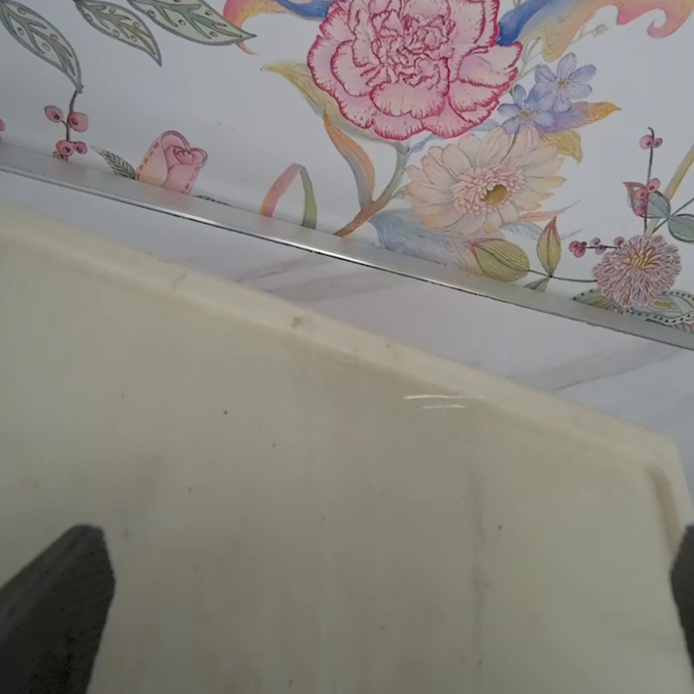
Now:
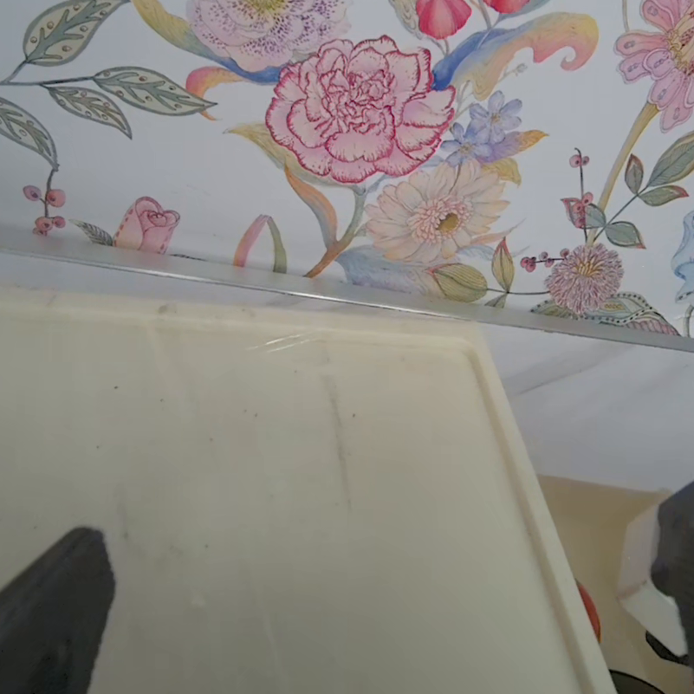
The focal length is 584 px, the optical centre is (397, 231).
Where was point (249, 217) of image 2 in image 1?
[281, 164]
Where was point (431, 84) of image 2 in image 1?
[496, 38]
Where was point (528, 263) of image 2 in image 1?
[577, 248]
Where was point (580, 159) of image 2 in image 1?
[651, 140]
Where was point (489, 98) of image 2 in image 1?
[559, 60]
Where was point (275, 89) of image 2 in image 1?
[321, 26]
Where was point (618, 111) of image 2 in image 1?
out of view
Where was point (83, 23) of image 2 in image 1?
out of view
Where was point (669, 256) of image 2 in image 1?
out of view
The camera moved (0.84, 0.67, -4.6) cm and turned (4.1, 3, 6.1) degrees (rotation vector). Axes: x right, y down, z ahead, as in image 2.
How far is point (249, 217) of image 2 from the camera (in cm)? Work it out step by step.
Same point in image 1: (281, 164)
Lens distortion: small
Without the rotation = (281, 164) rotated by (-4.1, -3, -6.1) degrees = (245, 220)
Parallax in x = 245 - 249 = -4 px, too small to triangulate
Depth by eye ≈ 54.2 cm
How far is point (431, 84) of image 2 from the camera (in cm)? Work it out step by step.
Same point in image 1: (496, 38)
Lens distortion: small, but non-square pixels can throw off triangulation
Depth by eye ≈ 49.5 cm
